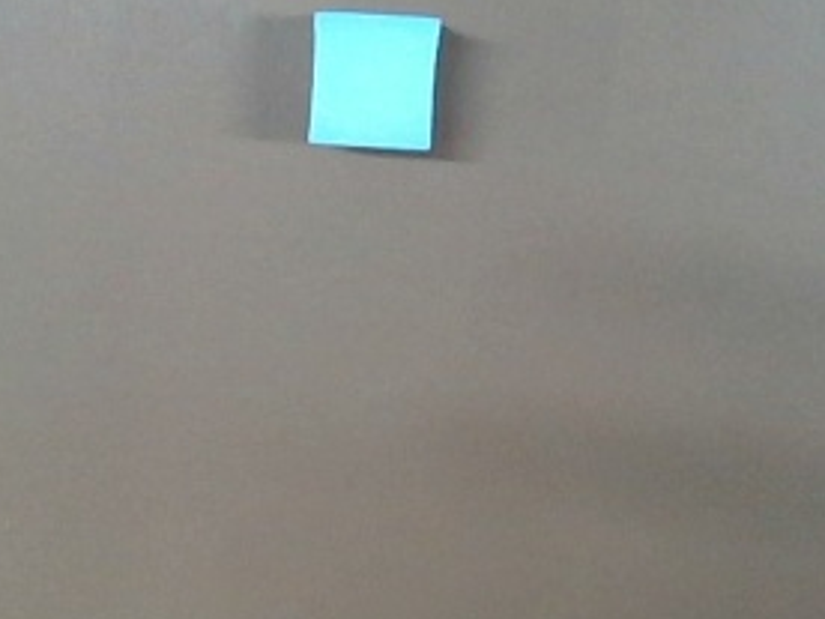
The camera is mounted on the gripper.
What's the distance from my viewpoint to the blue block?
about 0.545 m
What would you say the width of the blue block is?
about 0.056 m
